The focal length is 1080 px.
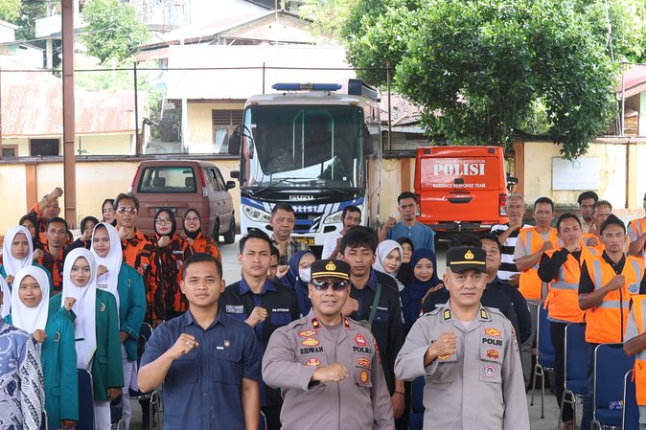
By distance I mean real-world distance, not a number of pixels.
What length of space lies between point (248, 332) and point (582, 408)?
160 inches

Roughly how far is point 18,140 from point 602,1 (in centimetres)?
1608

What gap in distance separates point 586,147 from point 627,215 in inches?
86.3

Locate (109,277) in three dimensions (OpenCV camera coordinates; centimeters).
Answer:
(-147, 43, 772)

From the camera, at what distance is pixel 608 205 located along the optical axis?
1152 cm

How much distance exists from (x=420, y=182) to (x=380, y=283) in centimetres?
1355

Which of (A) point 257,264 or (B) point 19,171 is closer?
(A) point 257,264

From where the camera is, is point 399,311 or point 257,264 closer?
point 257,264

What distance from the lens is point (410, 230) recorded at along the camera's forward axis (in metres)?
9.47

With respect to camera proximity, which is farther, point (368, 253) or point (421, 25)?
point (421, 25)

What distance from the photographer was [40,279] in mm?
6118

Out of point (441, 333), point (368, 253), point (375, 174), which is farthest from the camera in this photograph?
point (375, 174)

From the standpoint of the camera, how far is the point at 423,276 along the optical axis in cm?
768

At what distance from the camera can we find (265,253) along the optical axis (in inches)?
216

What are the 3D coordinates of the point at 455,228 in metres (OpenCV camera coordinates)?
(2.49, 0.25, 20.15)

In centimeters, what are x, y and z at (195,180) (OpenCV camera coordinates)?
(-243, -66, 2125)

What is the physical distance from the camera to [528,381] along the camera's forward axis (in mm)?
10164

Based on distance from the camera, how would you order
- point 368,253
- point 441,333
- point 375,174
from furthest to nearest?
point 375,174, point 368,253, point 441,333

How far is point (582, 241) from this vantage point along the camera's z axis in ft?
26.6

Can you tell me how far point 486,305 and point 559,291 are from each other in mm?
1229

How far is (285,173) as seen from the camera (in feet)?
55.8

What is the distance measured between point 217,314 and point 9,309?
2.24 m

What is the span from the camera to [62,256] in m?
9.11
